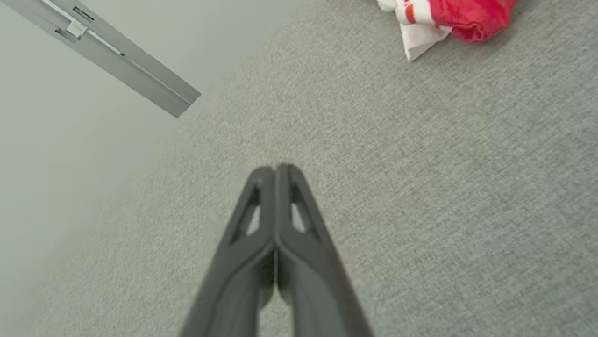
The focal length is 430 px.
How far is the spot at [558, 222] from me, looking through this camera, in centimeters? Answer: It's 15.6cm away.
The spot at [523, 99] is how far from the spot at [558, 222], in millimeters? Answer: Close to 55mm.
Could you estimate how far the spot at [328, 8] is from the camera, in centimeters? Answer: 34.1cm from the camera.
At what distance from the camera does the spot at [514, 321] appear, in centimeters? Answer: It's about 15.1cm away.
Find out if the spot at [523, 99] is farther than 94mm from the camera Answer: Yes.
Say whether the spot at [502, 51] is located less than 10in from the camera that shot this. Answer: Yes.
